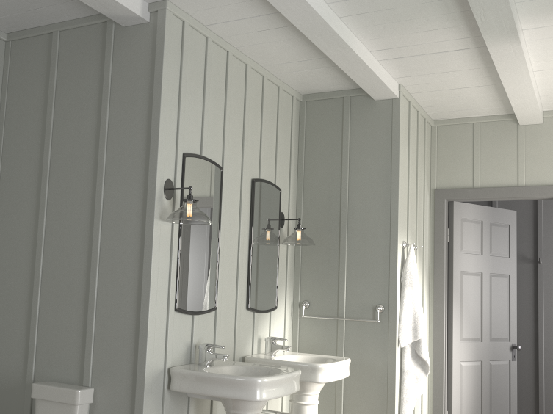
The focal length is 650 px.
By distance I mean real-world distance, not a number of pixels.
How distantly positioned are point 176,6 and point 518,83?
2.23 metres

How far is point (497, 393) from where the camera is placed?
5.52 m

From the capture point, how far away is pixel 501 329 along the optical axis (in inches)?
221

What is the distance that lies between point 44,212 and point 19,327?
651mm

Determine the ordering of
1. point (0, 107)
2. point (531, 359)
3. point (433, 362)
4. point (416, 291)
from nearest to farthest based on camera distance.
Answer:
1. point (0, 107)
2. point (416, 291)
3. point (433, 362)
4. point (531, 359)

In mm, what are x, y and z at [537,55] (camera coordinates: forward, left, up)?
(4009, -1565, 908)

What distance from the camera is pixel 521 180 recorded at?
517 centimetres

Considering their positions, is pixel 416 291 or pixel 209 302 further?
pixel 416 291

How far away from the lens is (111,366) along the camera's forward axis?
3207 mm

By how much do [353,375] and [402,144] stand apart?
1650 mm

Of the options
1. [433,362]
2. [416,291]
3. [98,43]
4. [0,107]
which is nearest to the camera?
[98,43]

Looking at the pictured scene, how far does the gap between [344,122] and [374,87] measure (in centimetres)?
43

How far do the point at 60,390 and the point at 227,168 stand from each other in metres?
1.56

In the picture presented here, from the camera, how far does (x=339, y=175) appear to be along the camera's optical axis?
15.5ft

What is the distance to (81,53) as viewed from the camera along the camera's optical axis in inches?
141

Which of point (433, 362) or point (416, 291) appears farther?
point (433, 362)

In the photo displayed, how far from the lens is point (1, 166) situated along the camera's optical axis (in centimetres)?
373

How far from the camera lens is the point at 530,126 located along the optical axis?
5.20m

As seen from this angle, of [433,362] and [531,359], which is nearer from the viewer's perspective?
[433,362]

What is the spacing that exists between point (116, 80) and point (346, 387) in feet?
8.42

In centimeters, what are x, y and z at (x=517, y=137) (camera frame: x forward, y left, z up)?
(523, -189, 54)

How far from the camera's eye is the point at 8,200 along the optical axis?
3.67 metres

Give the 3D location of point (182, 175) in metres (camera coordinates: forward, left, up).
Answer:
(3.42, 0.50, 0.17)
